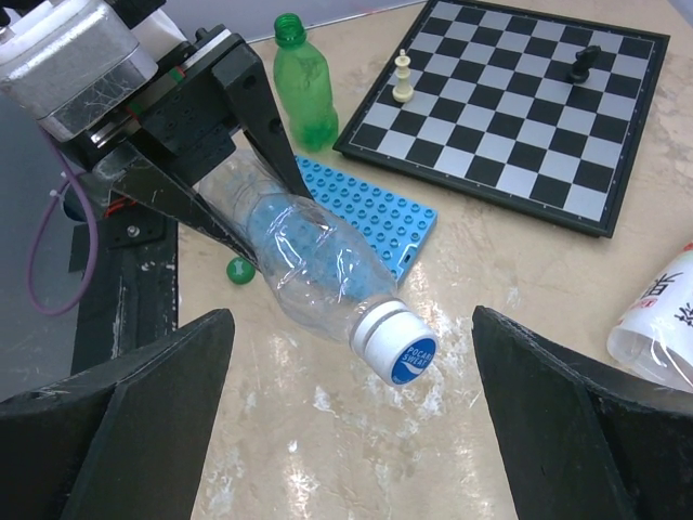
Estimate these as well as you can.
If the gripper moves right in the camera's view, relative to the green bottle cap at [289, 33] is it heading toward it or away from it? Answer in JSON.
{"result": "away from it"}
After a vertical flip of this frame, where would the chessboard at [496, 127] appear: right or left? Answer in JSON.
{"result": "right"}
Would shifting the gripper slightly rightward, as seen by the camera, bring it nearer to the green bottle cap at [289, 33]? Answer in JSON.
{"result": "no"}
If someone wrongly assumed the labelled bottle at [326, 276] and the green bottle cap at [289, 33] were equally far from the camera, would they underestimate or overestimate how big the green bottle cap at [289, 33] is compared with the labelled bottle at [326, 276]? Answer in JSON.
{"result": "underestimate"}
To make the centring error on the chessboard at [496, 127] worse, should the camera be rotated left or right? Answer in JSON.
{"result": "left"}
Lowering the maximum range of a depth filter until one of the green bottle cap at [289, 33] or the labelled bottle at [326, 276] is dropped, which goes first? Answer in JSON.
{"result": "the green bottle cap"}
